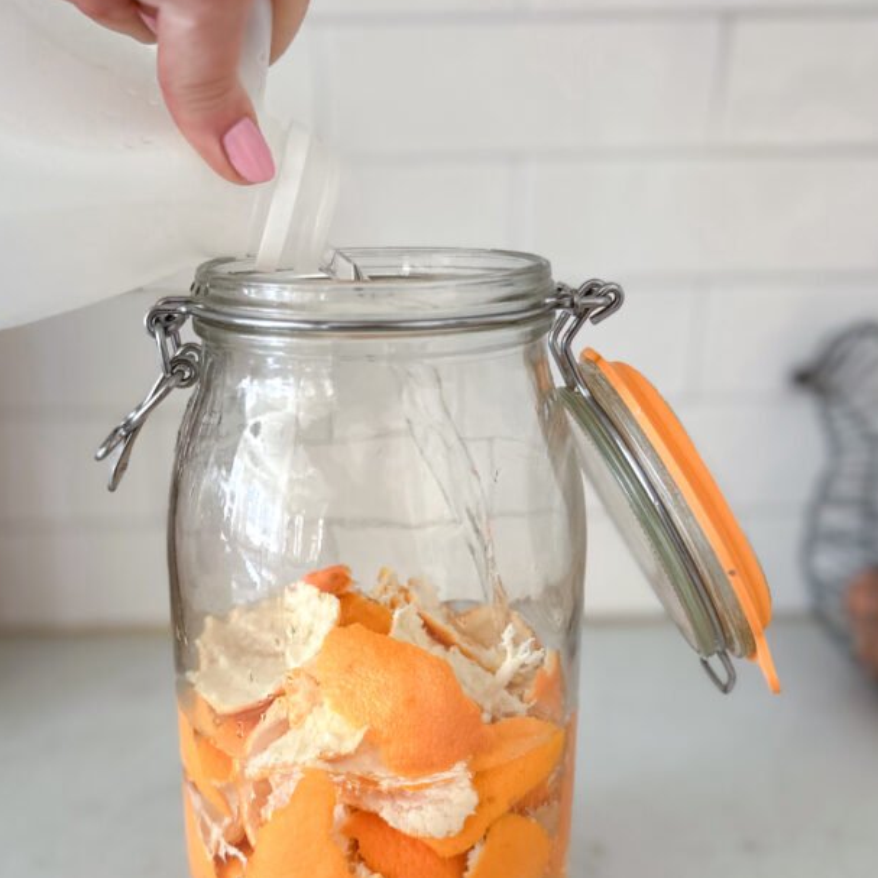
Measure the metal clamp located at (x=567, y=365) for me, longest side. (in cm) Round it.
~12 cm
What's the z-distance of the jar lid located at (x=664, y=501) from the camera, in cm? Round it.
~38 cm
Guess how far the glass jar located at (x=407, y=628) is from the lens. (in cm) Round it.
~40 cm
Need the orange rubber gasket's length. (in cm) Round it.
~10 cm
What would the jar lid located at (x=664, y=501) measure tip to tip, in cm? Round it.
~12 cm
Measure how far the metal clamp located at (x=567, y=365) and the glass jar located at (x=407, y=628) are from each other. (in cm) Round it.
~9 cm
